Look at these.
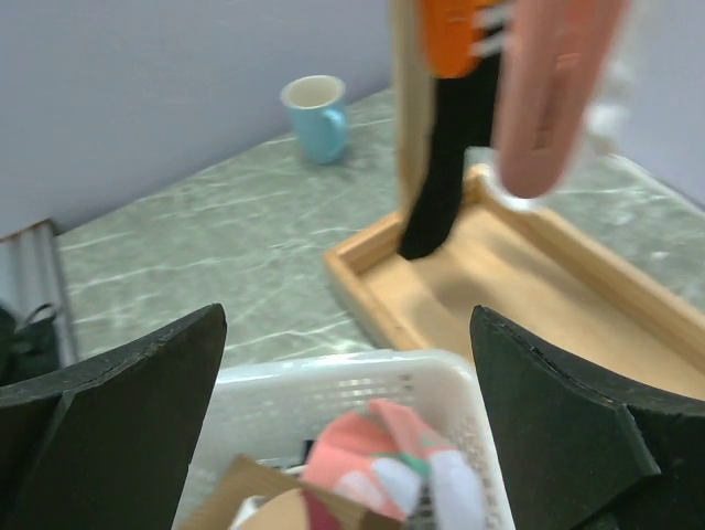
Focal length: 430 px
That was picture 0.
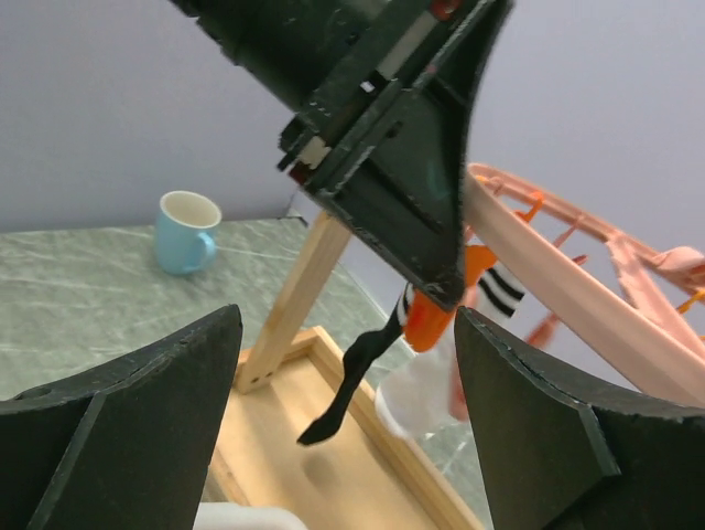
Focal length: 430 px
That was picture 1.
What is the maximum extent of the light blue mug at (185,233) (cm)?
12.1 centimetres

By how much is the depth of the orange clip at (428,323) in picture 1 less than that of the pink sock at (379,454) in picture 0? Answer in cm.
13.1 centimetres

